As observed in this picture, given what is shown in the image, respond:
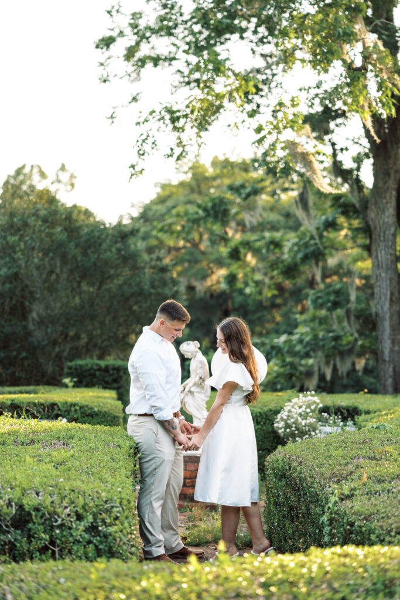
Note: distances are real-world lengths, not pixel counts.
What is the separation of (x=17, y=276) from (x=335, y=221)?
31.1 feet

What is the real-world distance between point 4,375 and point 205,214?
26.6 ft

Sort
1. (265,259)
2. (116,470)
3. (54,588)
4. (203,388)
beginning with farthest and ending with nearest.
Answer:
(265,259) > (203,388) > (116,470) > (54,588)

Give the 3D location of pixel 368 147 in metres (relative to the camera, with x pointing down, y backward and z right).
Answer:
(-3.30, -12.73, 3.66)

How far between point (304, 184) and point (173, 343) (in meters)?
8.07

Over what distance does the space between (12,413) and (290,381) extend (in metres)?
7.82

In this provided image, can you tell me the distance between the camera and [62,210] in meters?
18.6

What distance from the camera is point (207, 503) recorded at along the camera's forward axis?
6.81 m

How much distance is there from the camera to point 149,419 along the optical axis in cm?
435

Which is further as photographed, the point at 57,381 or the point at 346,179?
the point at 57,381

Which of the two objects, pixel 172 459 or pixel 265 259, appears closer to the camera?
pixel 172 459

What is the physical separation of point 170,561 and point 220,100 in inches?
281

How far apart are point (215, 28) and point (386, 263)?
580 cm

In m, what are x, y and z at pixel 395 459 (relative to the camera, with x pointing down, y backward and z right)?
(1.12, -4.14, 1.38)

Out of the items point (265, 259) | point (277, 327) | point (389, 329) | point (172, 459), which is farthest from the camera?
point (277, 327)

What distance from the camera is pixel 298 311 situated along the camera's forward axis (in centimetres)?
2647

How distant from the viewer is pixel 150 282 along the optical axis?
65.5 feet

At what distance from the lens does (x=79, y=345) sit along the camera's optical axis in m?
18.3

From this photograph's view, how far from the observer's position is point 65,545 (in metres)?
2.84

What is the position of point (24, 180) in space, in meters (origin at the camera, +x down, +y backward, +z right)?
(-4.12, -20.25, -6.05)

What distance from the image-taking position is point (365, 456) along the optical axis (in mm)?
4336

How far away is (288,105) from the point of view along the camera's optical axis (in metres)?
9.41

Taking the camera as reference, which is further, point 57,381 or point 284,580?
point 57,381
